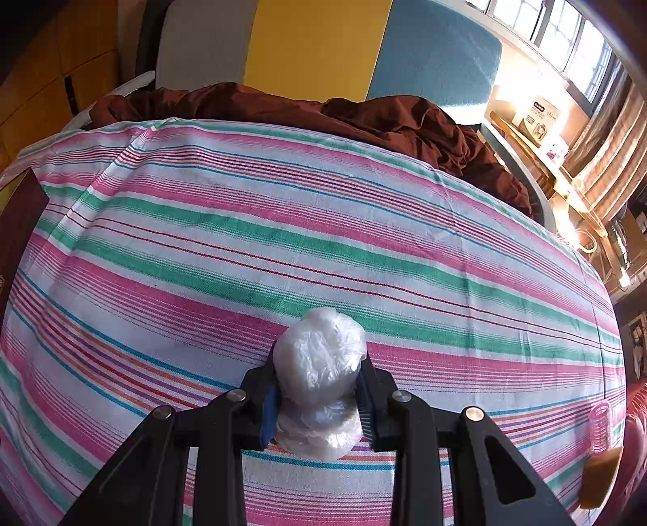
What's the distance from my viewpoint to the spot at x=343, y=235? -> 16.9 cm
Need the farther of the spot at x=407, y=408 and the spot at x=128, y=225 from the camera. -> the spot at x=128, y=225
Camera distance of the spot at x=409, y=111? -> 32.8 cm
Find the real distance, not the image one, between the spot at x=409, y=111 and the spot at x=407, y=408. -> 43.9 cm
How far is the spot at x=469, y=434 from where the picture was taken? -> 5.5 cm
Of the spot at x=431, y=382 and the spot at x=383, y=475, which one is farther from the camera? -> the spot at x=431, y=382
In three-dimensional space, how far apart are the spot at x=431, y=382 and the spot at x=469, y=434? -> 7.8 cm
